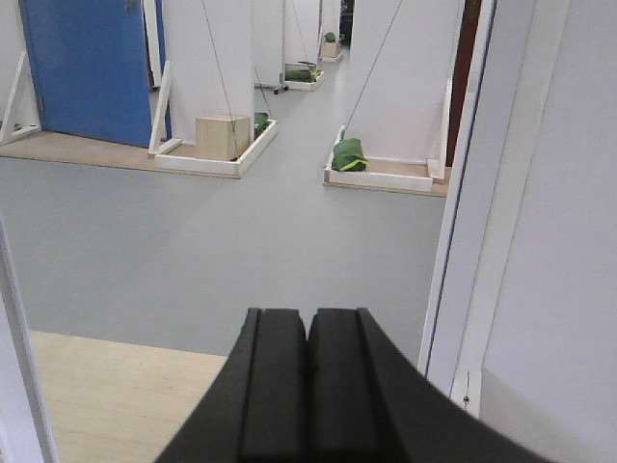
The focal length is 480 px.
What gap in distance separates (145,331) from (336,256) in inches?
33.50

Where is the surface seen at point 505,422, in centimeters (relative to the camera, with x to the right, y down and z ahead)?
(23.4, 24.5, 57.2)

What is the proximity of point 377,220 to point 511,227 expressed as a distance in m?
1.943

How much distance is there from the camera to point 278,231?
89.21 inches

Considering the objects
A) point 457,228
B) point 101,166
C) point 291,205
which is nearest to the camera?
point 457,228

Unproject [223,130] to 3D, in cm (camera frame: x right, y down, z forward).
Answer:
(-50.7, -50.8, 285.8)

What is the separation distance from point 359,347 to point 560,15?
17.13 inches

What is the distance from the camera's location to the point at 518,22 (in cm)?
42.4

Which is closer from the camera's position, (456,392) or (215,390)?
(215,390)

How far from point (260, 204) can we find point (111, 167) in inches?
42.81

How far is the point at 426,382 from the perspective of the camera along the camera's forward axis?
84 millimetres

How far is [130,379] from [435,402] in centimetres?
144.7

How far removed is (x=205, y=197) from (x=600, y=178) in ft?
7.560

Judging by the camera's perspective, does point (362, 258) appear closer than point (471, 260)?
No

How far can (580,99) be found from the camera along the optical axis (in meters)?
0.440

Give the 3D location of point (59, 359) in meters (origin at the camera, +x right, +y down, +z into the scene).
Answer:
(-0.732, 0.424, 1.421)

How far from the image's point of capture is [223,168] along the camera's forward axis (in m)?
2.901

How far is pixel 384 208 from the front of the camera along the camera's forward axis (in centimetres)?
256.6

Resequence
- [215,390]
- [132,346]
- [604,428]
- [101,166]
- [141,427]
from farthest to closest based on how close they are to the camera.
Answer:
[101,166], [132,346], [141,427], [604,428], [215,390]

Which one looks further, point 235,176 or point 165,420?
point 235,176

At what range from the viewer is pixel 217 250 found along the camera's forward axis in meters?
2.076

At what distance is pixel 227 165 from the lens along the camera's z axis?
2.892 meters

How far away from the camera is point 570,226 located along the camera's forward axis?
0.485m
